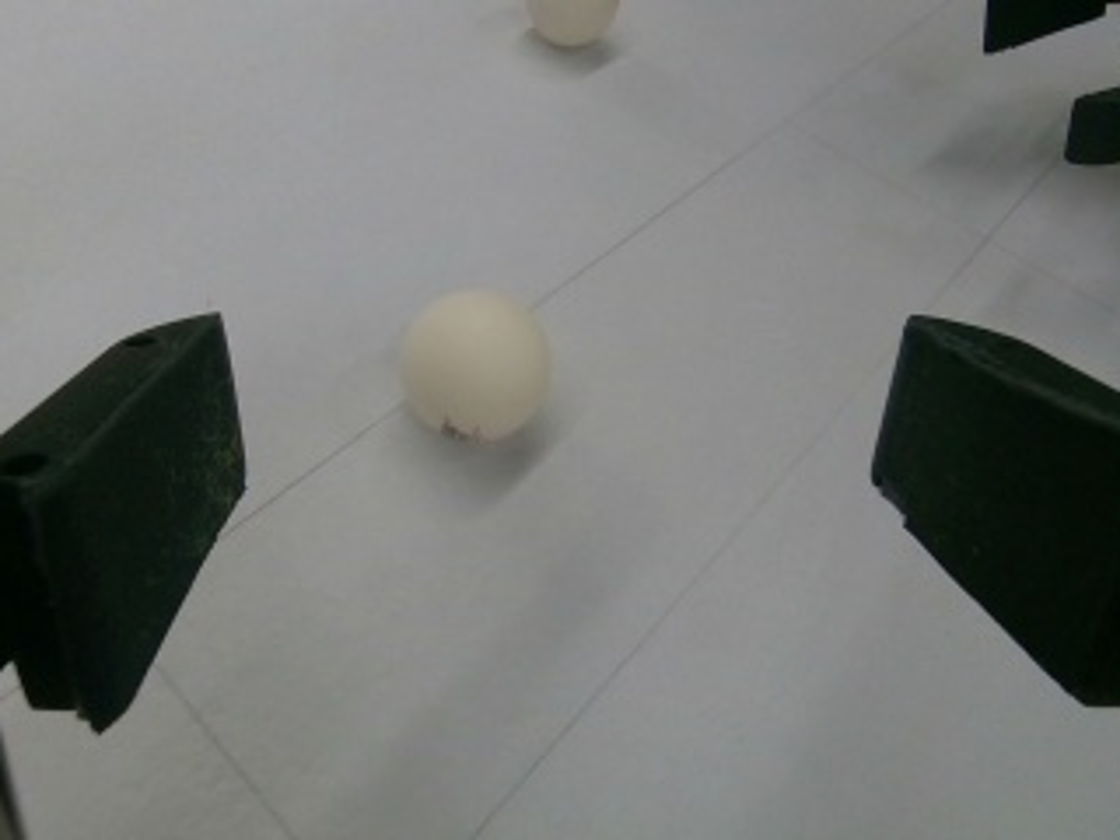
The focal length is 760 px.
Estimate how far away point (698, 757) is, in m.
0.170
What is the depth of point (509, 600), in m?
0.186
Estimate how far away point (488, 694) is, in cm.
17.2
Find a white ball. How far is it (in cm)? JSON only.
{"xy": [477, 351], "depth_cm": 18.5}
